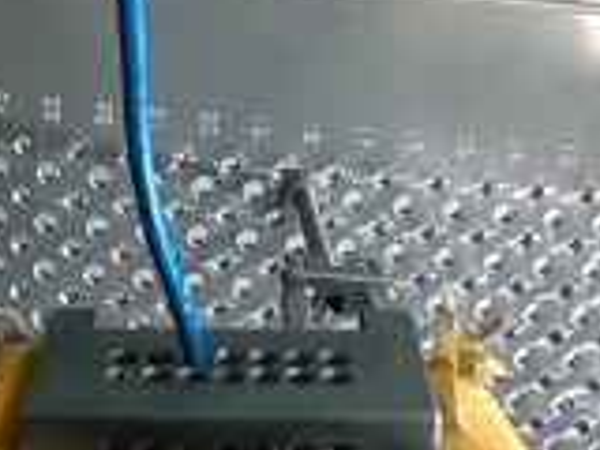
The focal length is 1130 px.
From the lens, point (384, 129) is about 47.0 cm away.
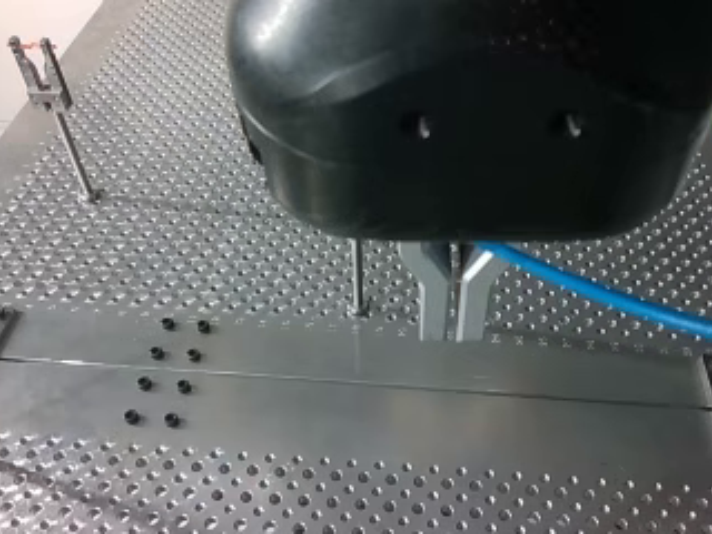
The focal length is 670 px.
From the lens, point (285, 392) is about 53.7 cm away.
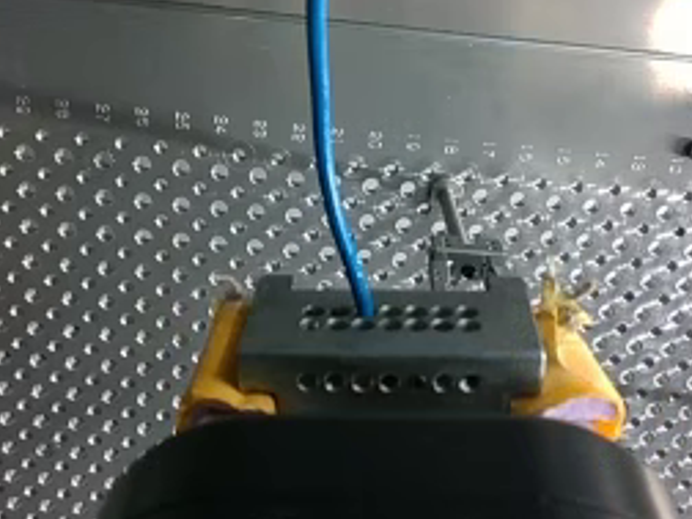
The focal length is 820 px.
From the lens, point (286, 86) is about 44.5 cm away.
